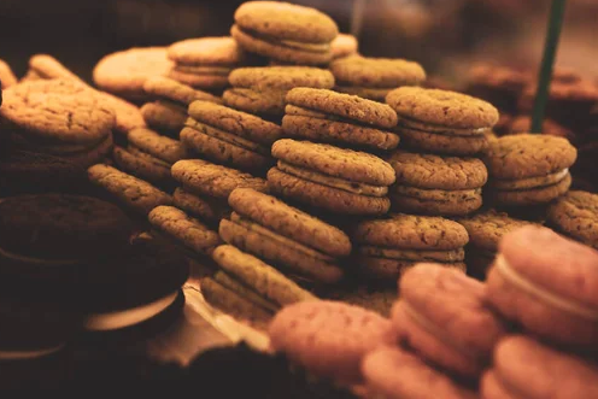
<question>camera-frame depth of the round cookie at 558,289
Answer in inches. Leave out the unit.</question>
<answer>16.1</answer>
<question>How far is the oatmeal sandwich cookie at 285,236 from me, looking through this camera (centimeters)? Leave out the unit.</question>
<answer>54.3</answer>
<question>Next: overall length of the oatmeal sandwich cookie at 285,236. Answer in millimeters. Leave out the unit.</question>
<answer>64</answer>
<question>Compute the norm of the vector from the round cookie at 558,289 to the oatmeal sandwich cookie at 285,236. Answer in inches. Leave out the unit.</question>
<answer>6.7</answer>
